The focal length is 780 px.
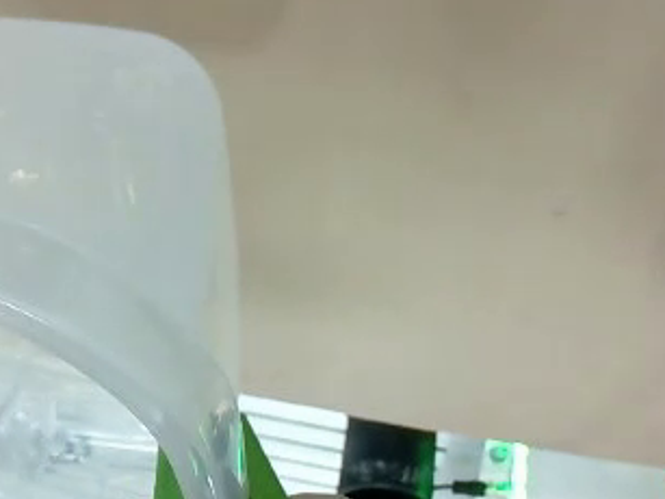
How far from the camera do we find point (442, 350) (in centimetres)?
40.1

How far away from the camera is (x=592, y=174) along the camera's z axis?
324 mm

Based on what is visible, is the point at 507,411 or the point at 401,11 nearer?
the point at 401,11

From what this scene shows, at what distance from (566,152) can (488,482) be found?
1.231 feet

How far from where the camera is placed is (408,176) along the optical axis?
0.336 metres

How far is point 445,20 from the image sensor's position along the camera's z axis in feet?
0.950

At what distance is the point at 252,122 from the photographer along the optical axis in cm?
32.6

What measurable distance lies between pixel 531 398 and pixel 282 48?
0.765 feet

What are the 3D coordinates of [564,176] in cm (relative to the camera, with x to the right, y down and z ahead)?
(10.0, -3.1, 32.8)

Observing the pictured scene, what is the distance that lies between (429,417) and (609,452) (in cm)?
11.4

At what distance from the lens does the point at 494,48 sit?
0.294 m

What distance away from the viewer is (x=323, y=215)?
0.355m

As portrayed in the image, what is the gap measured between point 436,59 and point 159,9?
0.110 meters

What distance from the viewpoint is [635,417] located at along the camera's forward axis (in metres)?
0.418

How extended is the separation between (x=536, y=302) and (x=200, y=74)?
0.621 feet

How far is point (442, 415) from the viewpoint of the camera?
17.08 inches

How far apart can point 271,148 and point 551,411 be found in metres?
0.216

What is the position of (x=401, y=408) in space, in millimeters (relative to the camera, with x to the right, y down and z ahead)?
(40, 88, 435)

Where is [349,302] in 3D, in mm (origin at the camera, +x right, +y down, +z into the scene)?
(9, 26, 387)
